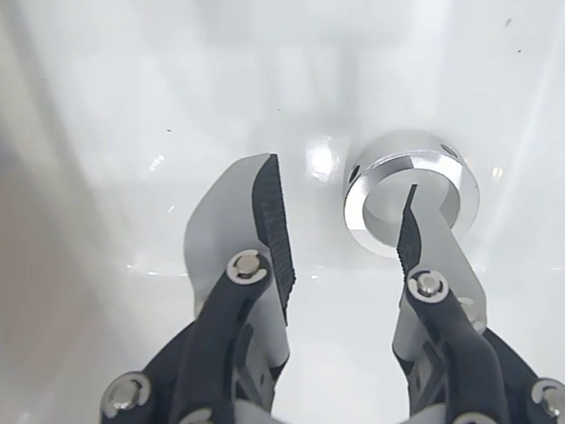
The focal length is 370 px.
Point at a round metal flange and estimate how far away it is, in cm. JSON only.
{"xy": [401, 160], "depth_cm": 12.5}
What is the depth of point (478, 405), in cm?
6.4
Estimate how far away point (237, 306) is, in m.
0.078
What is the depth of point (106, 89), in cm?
12.3
